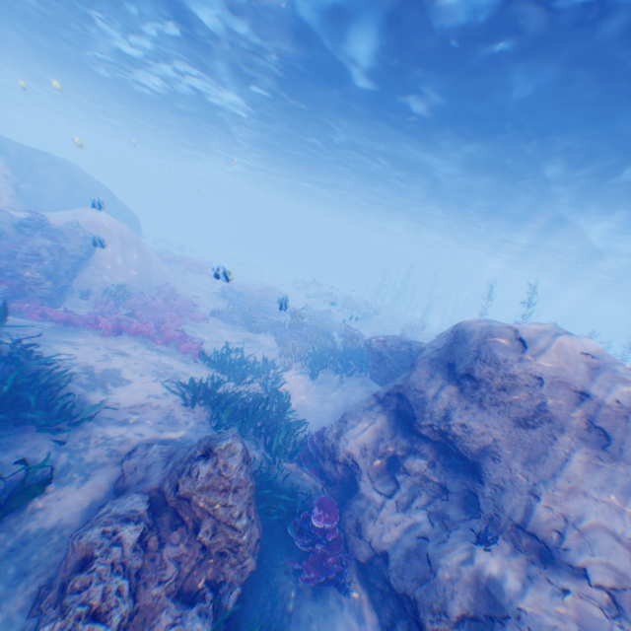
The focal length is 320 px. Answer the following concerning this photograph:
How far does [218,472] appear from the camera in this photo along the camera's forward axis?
5.30 metres

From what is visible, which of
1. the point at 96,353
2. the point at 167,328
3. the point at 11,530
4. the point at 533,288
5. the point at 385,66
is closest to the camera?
the point at 11,530

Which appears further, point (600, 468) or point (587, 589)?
point (600, 468)

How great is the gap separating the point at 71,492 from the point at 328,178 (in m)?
30.8

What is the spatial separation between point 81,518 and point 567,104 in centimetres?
1704

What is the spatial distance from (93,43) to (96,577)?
24.6 metres

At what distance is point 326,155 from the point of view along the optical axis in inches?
939

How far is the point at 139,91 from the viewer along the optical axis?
2288 cm

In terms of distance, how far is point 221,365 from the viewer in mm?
12039

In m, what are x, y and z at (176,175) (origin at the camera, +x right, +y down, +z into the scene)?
(-33.78, -34.02, 76.94)

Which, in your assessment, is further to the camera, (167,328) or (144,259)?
(144,259)

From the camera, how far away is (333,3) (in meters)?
9.35

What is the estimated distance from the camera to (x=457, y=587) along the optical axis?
521 centimetres

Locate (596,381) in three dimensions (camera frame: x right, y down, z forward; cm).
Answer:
(565, 132, 633)

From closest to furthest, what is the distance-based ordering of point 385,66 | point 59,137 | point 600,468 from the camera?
point 600,468 < point 385,66 < point 59,137

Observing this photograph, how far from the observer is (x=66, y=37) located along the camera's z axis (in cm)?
1775

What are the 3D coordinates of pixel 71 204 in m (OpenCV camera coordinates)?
(-18.73, -8.51, 24.22)

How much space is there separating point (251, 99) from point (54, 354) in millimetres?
16646

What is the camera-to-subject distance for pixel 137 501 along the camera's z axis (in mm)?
5301

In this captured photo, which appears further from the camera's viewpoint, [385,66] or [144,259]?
[144,259]

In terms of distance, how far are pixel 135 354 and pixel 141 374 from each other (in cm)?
133

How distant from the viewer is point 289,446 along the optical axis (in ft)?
31.2

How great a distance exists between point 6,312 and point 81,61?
2200cm
